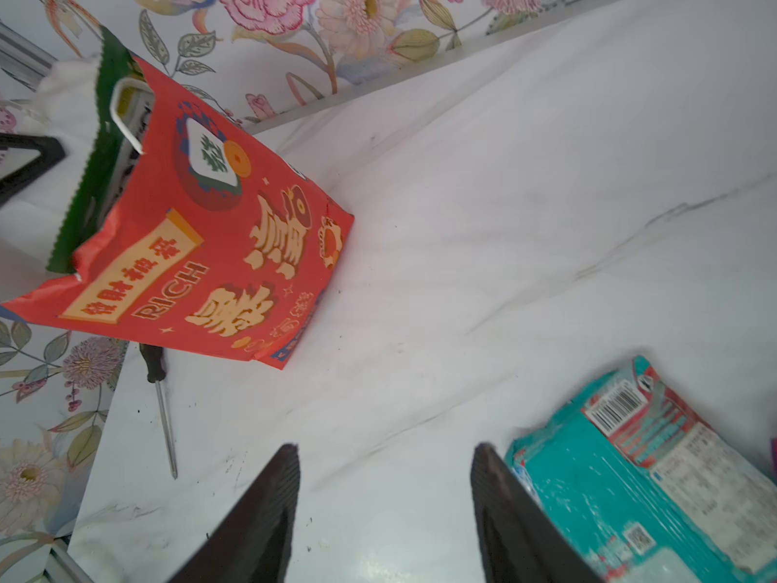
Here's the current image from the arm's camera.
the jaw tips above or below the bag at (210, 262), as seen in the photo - below
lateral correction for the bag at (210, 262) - left
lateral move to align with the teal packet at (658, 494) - 17.0 cm right
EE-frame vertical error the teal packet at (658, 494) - 11.2 cm down
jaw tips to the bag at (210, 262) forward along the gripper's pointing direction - 15.6 cm
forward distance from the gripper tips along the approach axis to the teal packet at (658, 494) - 5.8 cm
